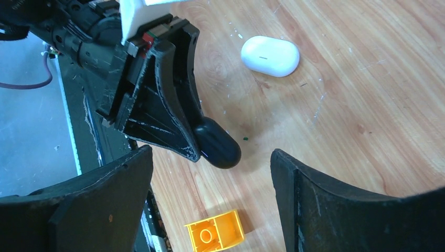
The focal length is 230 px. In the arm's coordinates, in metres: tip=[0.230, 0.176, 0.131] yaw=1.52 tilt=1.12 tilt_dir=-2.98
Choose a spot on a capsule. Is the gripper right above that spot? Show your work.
Capsule: at (218, 148)
Spot straight below the gripper: (258, 158)
Offset right in the picture ≈ -0.028 m
Offset up in the picture ≈ 0.010 m
Picture right, in the arm's axes = (cos(yaw), sin(yaw)) = (cos(1.52), sin(1.52)) = (0.051, 0.999)
Picture up, in the arm's axes = (-sin(yaw), cos(yaw)) = (-0.999, 0.051)
Move = offset right · picture right + offset up · picture up = -0.028 · (0.051, 0.999) + 0.010 · (-0.999, 0.051) = (-0.011, -0.027) m
Goal = tip + move = (0.230, 0.176) + (-0.011, -0.027) = (0.219, 0.149) m
Length of the move = √((-0.011)² + (-0.027)²) = 0.029 m
Lined up (within 0.02 m)? 0.029 ≥ 0.02, so no
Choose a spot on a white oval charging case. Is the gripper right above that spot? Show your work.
White oval charging case: at (270, 54)
Spot straight below the gripper: (258, 158)
Offset right in the picture ≈ 0.025 m
Offset up in the picture ≈ 0.109 m
Picture right, in the arm's axes = (cos(yaw), sin(yaw)) = (cos(1.52), sin(1.52)) = (0.051, 0.999)
Picture up, in the arm's axes = (-sin(yaw), cos(yaw)) = (-0.999, 0.051)
Move = offset right · picture right + offset up · picture up = 0.025 · (0.051, 0.999) + 0.109 · (-0.999, 0.051) = (-0.108, 0.031) m
Goal = tip + move = (0.230, 0.176) + (-0.108, 0.031) = (0.122, 0.207) m
Length of the move = √((-0.108)² + 0.031²) = 0.112 m
Lined up (within 0.02 m)? 0.112 ≥ 0.02, so no
